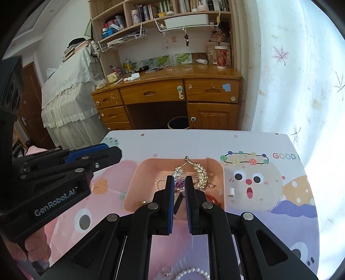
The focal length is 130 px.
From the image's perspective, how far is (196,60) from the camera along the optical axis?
1034 millimetres

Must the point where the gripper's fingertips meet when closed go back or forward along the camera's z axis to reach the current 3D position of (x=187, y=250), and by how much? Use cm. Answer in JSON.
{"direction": "forward", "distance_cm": 5.0}

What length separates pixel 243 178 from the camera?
26.5cm

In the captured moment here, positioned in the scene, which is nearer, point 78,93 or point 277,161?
point 277,161

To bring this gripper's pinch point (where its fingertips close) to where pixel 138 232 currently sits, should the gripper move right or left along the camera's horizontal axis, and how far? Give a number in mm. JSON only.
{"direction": "left", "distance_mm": 20}

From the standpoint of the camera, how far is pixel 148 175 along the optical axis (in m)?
0.30

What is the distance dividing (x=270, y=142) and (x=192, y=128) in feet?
2.20

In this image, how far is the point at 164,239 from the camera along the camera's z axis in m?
0.20

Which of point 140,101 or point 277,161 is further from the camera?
point 140,101

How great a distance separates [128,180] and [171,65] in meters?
1.19

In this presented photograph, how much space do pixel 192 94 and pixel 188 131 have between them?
46.2 centimetres

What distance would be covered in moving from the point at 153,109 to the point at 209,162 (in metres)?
1.15

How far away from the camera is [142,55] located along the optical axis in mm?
1097

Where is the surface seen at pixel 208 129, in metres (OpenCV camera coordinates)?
(0.218, -0.138, 0.930)

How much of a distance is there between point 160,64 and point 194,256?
143.8 cm

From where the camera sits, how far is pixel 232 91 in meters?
0.69

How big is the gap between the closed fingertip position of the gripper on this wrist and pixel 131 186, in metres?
0.15

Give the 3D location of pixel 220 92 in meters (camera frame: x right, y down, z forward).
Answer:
(0.252, -0.337, 0.721)

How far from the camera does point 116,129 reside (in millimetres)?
1165

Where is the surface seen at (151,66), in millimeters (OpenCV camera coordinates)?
(-286, -855, 1171)

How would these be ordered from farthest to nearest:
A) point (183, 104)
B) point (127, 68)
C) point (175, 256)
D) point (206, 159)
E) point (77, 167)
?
point (127, 68) → point (183, 104) → point (206, 159) → point (175, 256) → point (77, 167)

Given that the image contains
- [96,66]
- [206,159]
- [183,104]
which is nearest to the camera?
[206,159]

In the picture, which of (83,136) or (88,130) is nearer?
(88,130)

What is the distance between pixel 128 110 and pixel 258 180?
1024mm

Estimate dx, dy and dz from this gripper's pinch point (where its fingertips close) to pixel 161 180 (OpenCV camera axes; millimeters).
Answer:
(-39, 37, 164)

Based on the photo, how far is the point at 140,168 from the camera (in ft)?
0.91

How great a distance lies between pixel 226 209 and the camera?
0.22 meters
